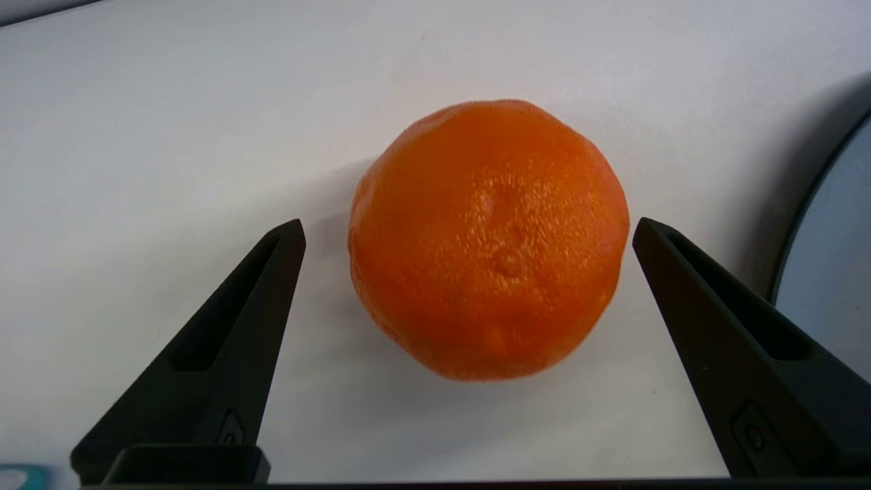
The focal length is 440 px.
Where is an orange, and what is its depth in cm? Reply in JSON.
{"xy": [488, 230], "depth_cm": 8.7}
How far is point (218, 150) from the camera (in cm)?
15.0
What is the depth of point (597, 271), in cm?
9.5
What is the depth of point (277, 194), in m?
0.154
